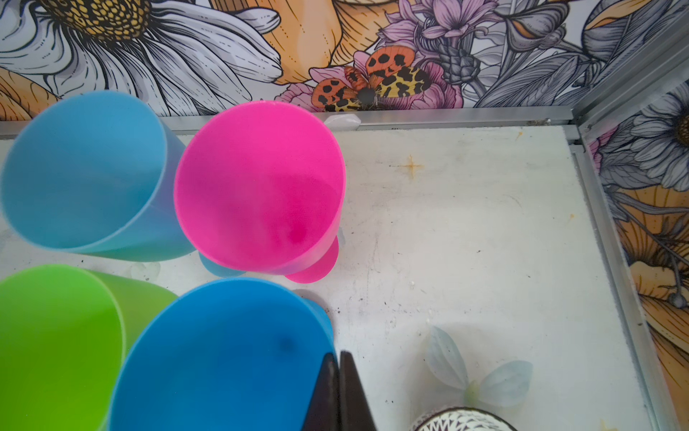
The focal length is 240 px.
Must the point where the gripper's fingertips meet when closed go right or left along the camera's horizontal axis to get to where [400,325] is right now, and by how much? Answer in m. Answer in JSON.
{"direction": "right", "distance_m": 0.067}

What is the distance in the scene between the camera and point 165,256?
14.9cm

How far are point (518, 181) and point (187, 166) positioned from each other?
34.4 cm

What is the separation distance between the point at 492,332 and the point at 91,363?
32.6 centimetres

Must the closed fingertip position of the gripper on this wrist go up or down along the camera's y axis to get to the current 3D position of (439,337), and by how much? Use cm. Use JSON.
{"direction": "down", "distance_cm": 5.5}

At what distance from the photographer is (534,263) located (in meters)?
0.268

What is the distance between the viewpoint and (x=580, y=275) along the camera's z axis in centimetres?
26.4

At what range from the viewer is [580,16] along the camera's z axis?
237 mm

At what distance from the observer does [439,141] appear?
1.012 ft

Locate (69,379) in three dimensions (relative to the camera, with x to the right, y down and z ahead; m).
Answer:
(-0.149, 0.078, 0.133)

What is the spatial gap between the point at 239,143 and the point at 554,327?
0.335 metres

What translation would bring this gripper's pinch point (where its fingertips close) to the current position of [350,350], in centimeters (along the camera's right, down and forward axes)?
(1.4, 6.6, 15.3)

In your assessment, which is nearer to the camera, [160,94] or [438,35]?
[438,35]

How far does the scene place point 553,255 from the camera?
270 mm

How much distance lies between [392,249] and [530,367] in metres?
0.172

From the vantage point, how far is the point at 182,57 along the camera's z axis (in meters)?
0.267

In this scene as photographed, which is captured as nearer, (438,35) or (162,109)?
(438,35)

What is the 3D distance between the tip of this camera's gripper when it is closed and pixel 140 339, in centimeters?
7.2

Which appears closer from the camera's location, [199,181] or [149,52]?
[199,181]

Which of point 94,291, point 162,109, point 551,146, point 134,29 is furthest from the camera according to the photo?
point 162,109

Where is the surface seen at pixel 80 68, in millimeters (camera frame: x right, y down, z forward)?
(-297, -173, 279)

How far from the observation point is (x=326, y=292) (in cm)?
26.2

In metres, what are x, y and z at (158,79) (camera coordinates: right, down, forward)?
(-0.216, -0.169, 0.292)

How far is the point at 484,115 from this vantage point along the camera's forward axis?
1.110 feet

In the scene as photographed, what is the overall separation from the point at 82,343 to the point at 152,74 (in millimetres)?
285

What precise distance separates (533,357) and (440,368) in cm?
9.5

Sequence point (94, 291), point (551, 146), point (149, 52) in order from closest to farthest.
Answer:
1. point (94, 291)
2. point (149, 52)
3. point (551, 146)
